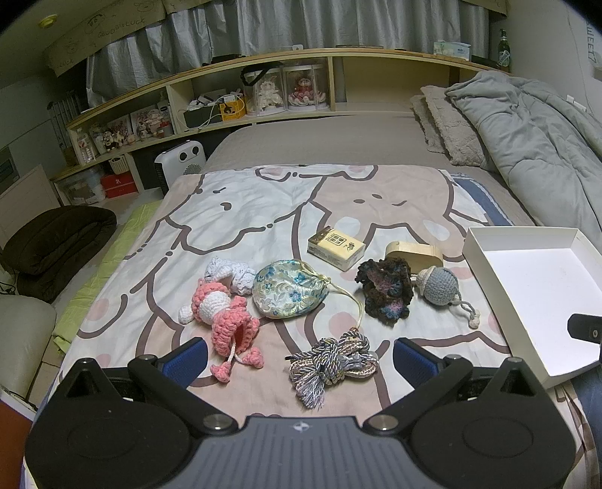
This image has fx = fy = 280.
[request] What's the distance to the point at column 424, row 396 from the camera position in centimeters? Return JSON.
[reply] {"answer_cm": 6.9}
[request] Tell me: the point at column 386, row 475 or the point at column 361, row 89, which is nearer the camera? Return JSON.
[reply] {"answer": "point at column 386, row 475"}
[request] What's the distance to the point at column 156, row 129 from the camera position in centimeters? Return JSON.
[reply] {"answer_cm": 109.8}
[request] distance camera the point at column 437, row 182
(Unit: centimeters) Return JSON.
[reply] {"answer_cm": 56.3}
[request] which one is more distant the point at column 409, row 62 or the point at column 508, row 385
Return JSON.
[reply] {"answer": "point at column 409, row 62"}
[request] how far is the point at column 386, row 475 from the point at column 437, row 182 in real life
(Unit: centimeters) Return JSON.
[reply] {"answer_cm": 64.8}
